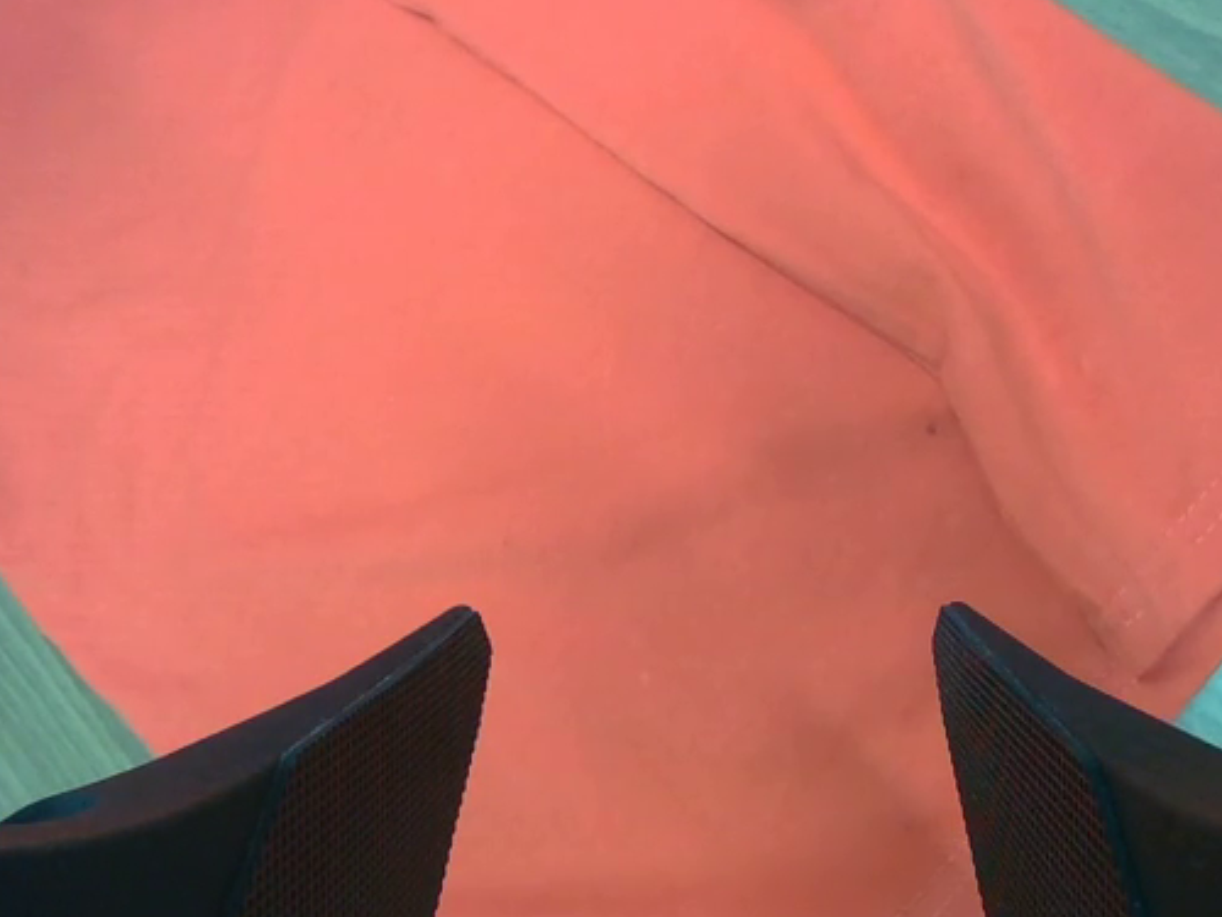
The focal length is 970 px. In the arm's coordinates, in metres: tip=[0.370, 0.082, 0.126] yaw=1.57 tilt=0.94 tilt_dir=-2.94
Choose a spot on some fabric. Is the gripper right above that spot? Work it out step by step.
Fabric: at (705, 297)
Where the gripper would land: (834, 593)
Offset right in the picture ≈ -0.034 m
Offset up in the picture ≈ 0.081 m
Picture right, in the arm's axes = (cos(yaw), sin(yaw)) = (cos(1.57), sin(1.57)) = (0.001, 1.000)
Picture up, in the arm's axes = (-sin(yaw), cos(yaw)) = (-1.000, 0.001)
Move = offset right × picture right + offset up × picture up = -0.034 × (0.001, 1.000) + 0.081 × (-1.000, 0.001) = (-0.081, -0.034) m
Goal = tip + move = (0.370, 0.082) + (-0.081, -0.034) = (0.289, 0.048) m
Length of the move = √((-0.081)² + (-0.034)²) = 0.088 m
Lined up (within 0.02 m)? 0.088 ≥ 0.02, so no
